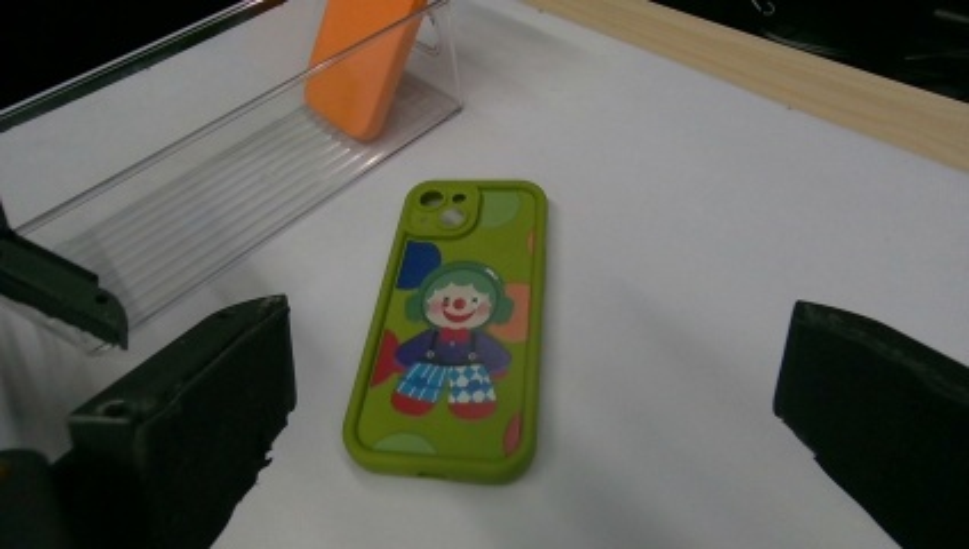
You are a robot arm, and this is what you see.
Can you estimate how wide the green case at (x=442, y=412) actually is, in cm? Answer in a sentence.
Width-wise, the green case at (x=442, y=412) comes in at 7 cm.
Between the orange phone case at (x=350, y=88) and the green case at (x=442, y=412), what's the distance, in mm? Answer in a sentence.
The actual distance between the orange phone case at (x=350, y=88) and the green case at (x=442, y=412) is close to 215 mm.
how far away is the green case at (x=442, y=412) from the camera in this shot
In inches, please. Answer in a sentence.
In camera coordinates, the green case at (x=442, y=412) has a depth of 8 in.
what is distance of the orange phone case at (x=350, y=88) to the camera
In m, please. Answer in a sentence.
The distance from the camera to the orange phone case at (x=350, y=88) is 0.31 m.
